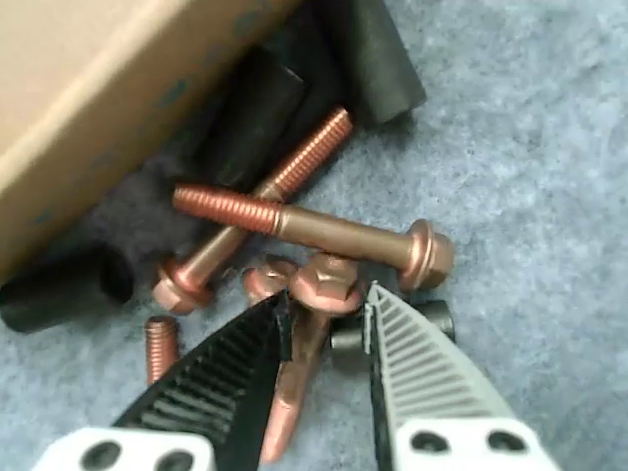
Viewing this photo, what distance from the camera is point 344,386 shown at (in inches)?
5.69

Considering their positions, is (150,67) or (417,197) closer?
(150,67)

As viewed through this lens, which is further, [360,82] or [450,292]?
[450,292]

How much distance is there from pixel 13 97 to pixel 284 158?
3.16 inches

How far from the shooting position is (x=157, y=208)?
13.7 centimetres

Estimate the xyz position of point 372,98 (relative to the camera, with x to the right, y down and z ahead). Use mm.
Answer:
(14, -34, 111)

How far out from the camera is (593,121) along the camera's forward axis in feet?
0.400

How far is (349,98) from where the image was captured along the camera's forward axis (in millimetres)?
126

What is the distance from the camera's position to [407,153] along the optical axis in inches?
5.04

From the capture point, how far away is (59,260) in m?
0.136

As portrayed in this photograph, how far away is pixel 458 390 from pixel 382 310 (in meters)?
0.031

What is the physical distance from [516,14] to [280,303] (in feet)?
0.319

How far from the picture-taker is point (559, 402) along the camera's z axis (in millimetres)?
140

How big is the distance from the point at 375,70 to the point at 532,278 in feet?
0.247

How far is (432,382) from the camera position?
0.088 metres

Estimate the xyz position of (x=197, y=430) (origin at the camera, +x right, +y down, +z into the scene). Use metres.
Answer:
(-0.020, 0.034, 0.079)
